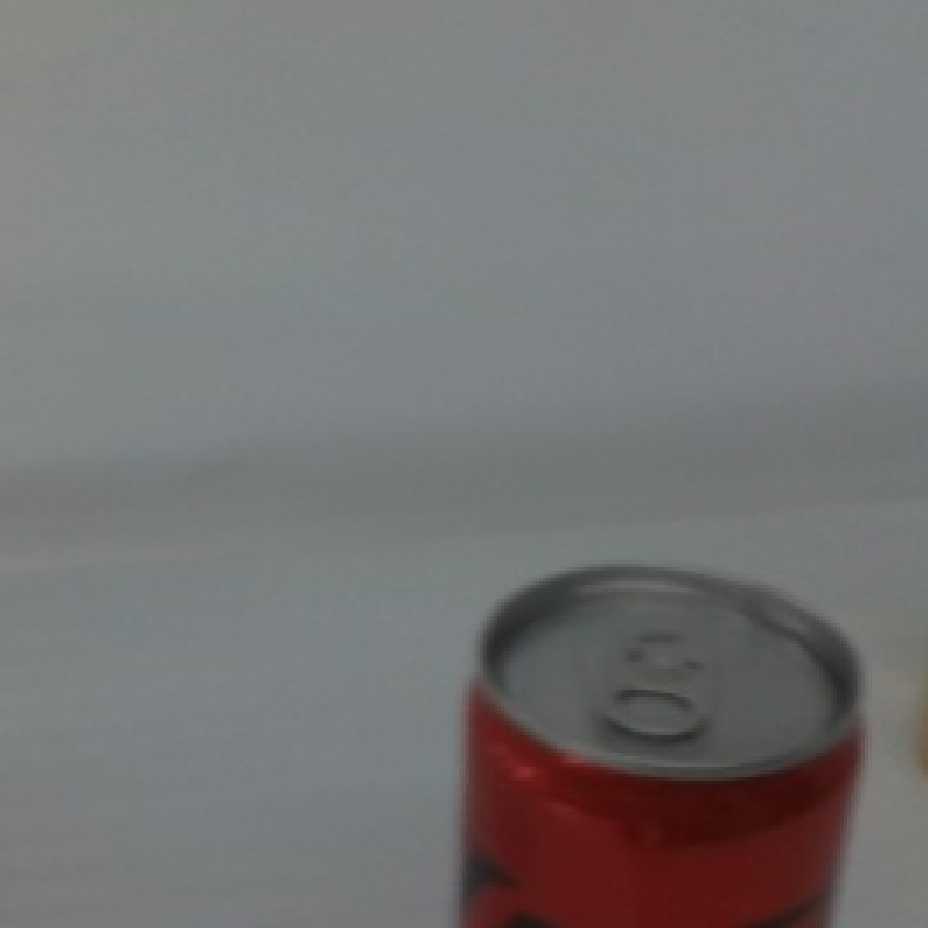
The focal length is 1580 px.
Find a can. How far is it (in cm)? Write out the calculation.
Pixel: (656, 877)
Edges: (459, 870), (833, 883)
Size in the image = sqrt((833 - 459)^2 + (883 - 870)^2) = 374 px
Real size ≈ 5.2 cm
Depth = focal length * real size / size in the image = 1580 * 5.2 / 374 = 22.0 cm
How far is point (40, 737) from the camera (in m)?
0.47
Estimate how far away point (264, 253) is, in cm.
54.5
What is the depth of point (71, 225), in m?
0.53
